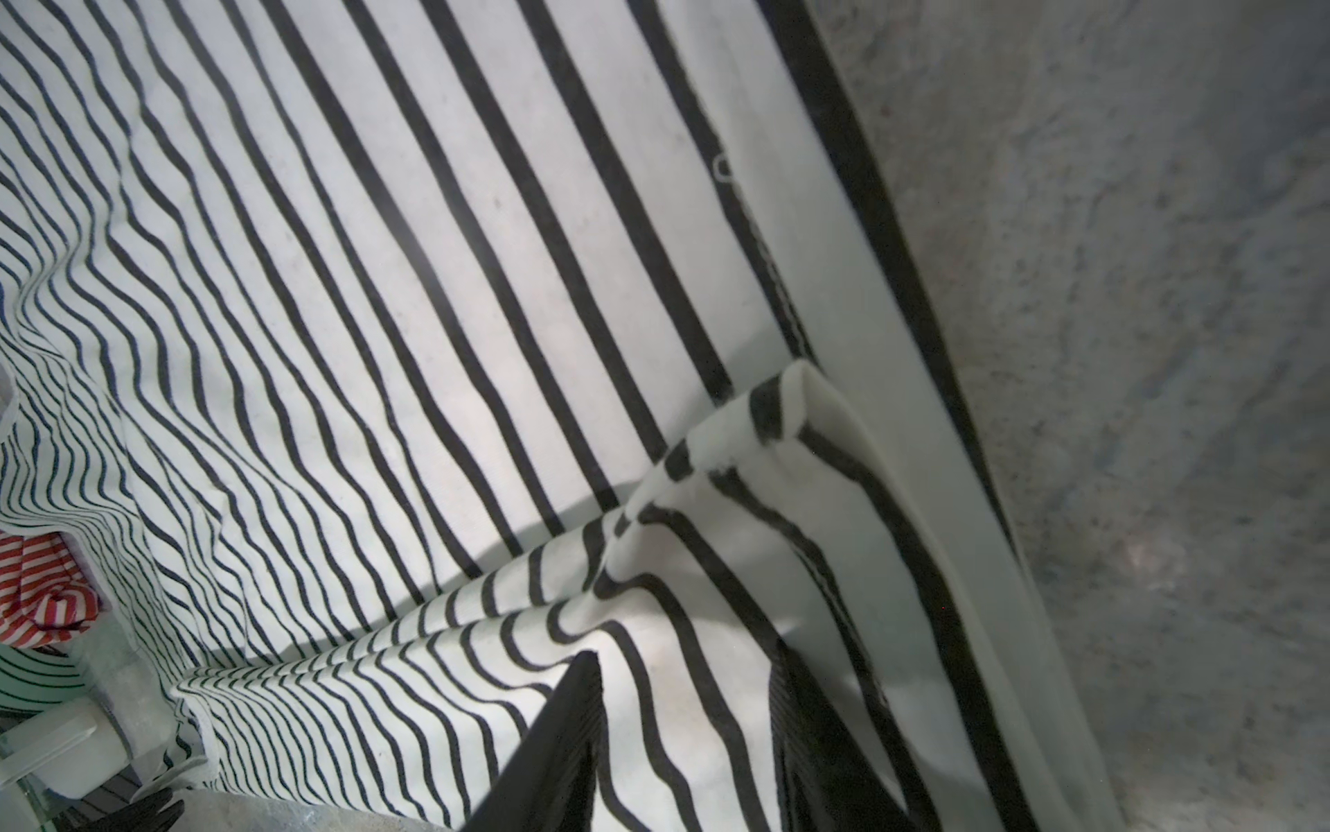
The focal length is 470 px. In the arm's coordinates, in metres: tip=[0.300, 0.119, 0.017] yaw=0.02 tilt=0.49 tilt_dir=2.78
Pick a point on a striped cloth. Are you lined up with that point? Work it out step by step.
Striped cloth: pixel (418, 261)
Where the gripper would land: (693, 645)
Gap right in the picture ≈ -0.070 m
Gap up in the picture ≈ 0.075 m
Picture right, in the arm's axes = (cos(yaw), sin(yaw)) = (cos(0.02), sin(0.02)) = (1.000, 0.020)
Picture up, in the arm's axes = (-sin(yaw), cos(yaw)) = (-0.020, 1.000)
Move = gap right * picture right + gap up * picture up = -0.070 * (1.000, 0.020) + 0.075 * (-0.020, 1.000) = (-0.072, 0.074) m
New position = tip + move = (0.300, 0.119) + (-0.072, 0.074) = (0.228, 0.193) m
Distance to move = sqrt((-0.072)^2 + 0.074^2) = 0.103 m
Lined up (within 0.02 m)? 0.103 >= 0.02, so no
